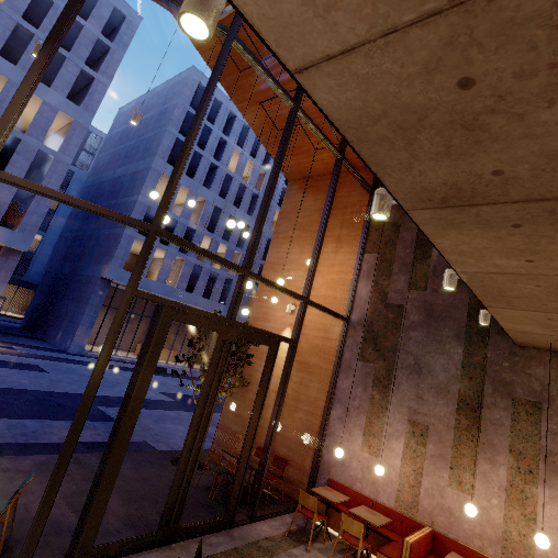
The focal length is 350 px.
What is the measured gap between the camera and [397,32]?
1.34m

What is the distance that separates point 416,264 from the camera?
8925 mm

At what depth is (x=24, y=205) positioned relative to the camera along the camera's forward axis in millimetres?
25753

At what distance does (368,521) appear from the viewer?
6.77 m

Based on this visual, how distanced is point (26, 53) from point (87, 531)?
97.5 feet

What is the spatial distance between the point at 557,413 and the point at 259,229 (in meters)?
6.55

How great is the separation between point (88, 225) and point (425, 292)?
115ft

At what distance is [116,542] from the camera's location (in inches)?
217

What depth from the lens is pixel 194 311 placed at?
6.14m

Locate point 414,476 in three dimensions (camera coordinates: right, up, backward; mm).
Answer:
(2897, -4142, -7533)

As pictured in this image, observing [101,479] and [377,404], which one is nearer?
[101,479]

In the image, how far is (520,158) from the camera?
1823 mm

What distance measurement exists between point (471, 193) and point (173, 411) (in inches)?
692

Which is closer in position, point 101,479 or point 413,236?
point 101,479

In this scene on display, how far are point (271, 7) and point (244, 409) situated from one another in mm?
11094

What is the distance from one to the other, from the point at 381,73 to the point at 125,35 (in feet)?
114

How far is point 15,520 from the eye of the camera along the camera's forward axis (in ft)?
19.3

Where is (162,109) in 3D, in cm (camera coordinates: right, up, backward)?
(-1113, 1642, -3370)

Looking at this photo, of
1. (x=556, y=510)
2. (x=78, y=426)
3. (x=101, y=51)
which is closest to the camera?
(x=78, y=426)

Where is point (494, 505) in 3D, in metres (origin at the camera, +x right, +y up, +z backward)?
(4.01, -4.17, -6.50)

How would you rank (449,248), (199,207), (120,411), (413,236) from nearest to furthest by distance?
(449,248) < (120,411) < (413,236) < (199,207)

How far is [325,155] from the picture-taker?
1143cm

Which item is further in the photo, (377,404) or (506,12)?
(377,404)
